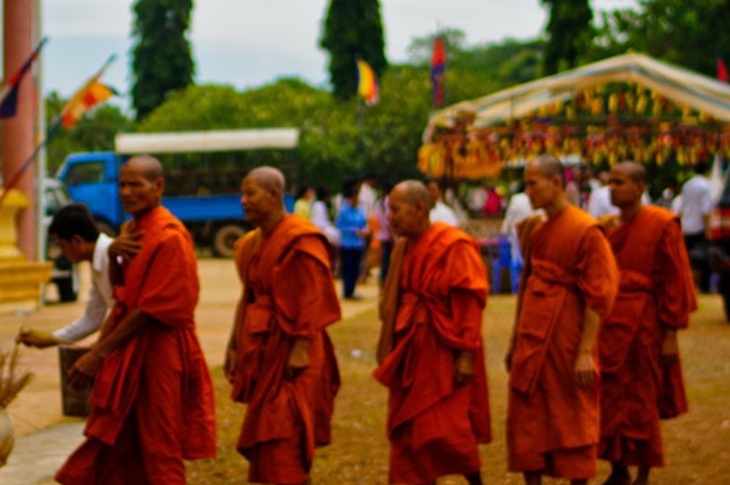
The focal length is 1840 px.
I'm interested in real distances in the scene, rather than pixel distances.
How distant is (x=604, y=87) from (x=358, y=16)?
143 ft

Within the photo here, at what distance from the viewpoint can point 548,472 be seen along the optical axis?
28.4 feet

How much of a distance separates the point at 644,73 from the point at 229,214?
78.2 ft

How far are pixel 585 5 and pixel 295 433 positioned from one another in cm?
5230

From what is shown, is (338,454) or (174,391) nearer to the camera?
(174,391)

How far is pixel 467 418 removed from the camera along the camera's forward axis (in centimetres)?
843

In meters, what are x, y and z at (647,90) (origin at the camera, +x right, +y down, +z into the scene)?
(3.41, -1.84, 22.85)

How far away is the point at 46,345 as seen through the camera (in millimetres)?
7766

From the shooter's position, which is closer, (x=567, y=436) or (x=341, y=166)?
(x=567, y=436)

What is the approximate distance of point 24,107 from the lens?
72.8 feet

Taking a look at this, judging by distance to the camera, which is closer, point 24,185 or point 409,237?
point 409,237

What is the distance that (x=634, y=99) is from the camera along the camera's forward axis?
23.1 metres

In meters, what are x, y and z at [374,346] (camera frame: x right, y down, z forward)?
(0.10, 1.12, 19.81)

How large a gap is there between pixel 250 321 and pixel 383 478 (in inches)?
103

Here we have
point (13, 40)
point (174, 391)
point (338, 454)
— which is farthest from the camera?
point (13, 40)

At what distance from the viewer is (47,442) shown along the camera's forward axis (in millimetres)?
11969

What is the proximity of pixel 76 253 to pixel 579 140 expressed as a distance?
16.6 m

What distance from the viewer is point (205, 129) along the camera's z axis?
60.4 m

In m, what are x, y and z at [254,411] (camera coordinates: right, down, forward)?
(-0.48, 0.74, 7.99)

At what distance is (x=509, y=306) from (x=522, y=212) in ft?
13.2

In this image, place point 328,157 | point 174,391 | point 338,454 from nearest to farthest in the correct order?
1. point 174,391
2. point 338,454
3. point 328,157

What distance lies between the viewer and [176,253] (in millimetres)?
7516

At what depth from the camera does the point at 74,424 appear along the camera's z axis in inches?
513
